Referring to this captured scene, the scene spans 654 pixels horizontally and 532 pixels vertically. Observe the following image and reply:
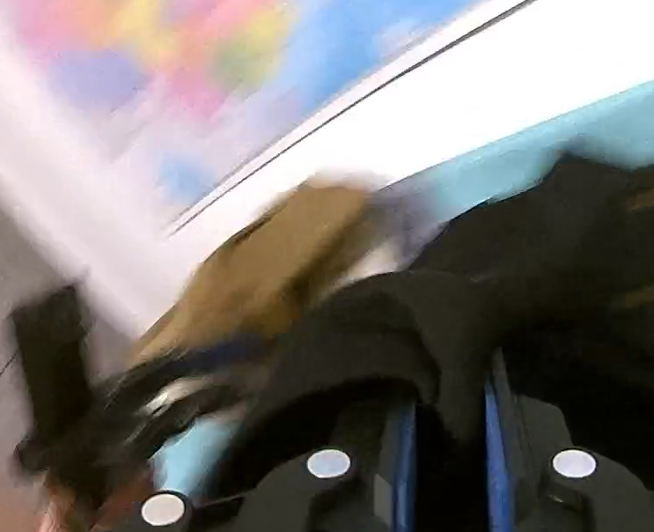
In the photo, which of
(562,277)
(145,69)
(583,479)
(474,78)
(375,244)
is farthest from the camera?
(145,69)

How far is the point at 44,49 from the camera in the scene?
2.411ft

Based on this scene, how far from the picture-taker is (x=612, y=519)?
62mm

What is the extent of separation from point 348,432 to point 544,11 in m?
0.351

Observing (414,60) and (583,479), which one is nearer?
(583,479)

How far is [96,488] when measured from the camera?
0.281m

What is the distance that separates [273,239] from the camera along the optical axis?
0.515 meters

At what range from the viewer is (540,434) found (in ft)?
0.279

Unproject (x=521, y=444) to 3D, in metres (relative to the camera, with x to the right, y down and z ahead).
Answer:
(0.031, 0.030, 0.083)

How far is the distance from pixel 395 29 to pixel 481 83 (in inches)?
3.31

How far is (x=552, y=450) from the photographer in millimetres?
80

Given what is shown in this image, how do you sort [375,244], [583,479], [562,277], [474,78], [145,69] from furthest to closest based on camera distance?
1. [145,69]
2. [375,244]
3. [474,78]
4. [562,277]
5. [583,479]

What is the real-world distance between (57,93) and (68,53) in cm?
14.1

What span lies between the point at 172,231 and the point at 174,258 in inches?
4.80

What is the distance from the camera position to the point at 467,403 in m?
0.104

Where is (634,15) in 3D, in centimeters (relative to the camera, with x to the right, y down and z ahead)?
(20.2, -17.1, 29.9)

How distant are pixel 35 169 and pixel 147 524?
4.415 feet

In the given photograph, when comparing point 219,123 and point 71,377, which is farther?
point 219,123

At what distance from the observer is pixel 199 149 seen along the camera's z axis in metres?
0.721

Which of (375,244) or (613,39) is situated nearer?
(613,39)

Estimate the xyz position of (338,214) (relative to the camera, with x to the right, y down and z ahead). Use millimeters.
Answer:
(10, -47, 501)

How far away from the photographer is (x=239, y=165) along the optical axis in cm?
70.0

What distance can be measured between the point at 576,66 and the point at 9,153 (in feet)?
4.435
